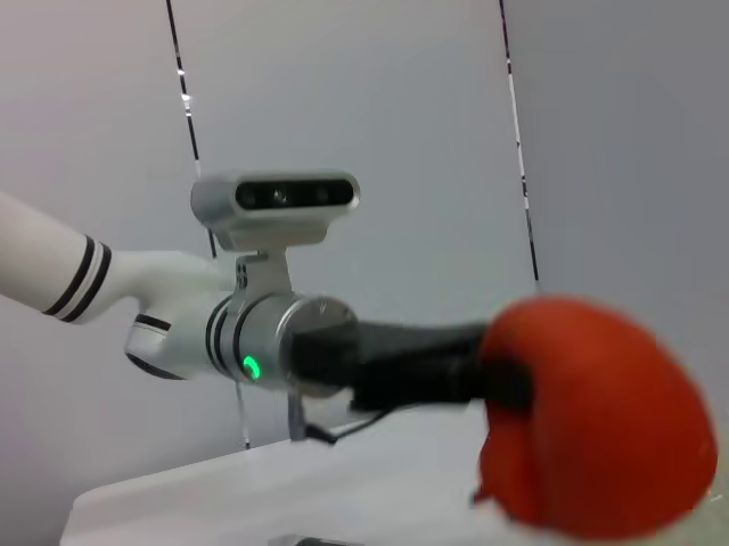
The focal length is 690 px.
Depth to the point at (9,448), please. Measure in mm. 774
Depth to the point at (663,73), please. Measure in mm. 636
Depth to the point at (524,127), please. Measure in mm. 872
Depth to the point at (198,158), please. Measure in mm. 808
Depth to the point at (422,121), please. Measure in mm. 860
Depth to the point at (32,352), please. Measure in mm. 775
